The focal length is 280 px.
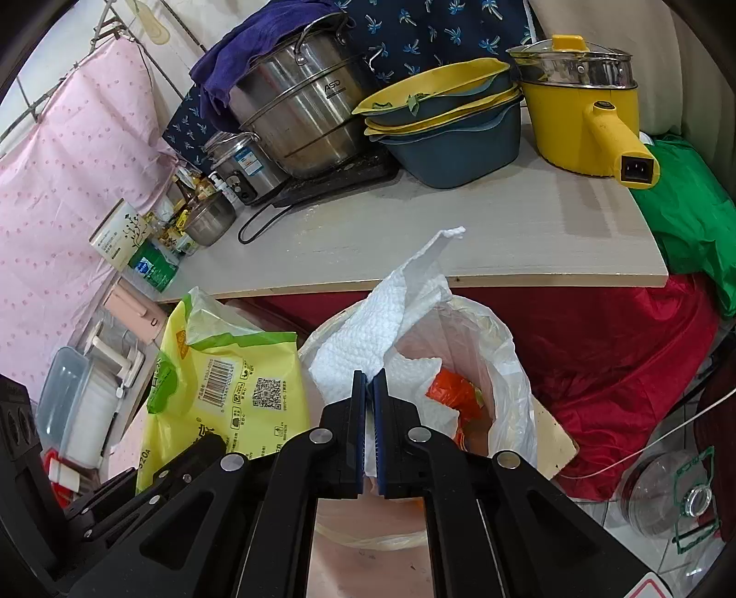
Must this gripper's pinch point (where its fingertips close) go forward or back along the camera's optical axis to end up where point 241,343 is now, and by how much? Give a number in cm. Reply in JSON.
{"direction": "forward", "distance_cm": 3.9}

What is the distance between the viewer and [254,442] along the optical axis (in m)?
0.151

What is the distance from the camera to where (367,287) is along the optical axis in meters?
0.322

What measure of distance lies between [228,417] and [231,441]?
1.5 centimetres

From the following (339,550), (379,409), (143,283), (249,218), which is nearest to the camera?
(379,409)

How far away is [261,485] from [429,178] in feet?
1.259

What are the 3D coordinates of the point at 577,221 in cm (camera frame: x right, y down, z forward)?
(21.0, -8.8, 22.2)

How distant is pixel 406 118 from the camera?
26.2 centimetres

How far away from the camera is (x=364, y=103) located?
36.3 centimetres

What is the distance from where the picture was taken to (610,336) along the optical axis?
1.138ft

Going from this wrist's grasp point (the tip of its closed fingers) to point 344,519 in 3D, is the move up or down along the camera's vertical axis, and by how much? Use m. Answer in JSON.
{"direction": "down", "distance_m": 0.149}

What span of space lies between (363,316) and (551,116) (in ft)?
1.062

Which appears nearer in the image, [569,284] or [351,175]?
[569,284]

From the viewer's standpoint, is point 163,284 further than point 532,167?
Yes

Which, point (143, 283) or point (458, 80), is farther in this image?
point (143, 283)

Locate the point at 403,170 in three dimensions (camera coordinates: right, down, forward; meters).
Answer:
(0.058, -0.240, 0.450)

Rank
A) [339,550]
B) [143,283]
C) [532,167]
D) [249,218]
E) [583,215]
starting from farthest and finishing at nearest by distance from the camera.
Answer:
1. [143,283]
2. [249,218]
3. [532,167]
4. [583,215]
5. [339,550]

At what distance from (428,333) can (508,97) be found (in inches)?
12.08

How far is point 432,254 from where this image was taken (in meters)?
0.137

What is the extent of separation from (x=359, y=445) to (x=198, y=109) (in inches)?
48.44

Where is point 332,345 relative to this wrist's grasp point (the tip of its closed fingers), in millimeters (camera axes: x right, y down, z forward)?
(-20, -18, 15)

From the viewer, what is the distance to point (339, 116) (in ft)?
1.311

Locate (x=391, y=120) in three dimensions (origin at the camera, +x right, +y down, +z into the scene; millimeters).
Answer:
(25, -220, 279)

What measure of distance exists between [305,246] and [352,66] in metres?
0.336

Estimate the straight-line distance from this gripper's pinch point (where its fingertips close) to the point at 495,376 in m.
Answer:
0.117

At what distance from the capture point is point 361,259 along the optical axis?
344 millimetres

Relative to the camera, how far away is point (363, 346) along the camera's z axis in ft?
0.424
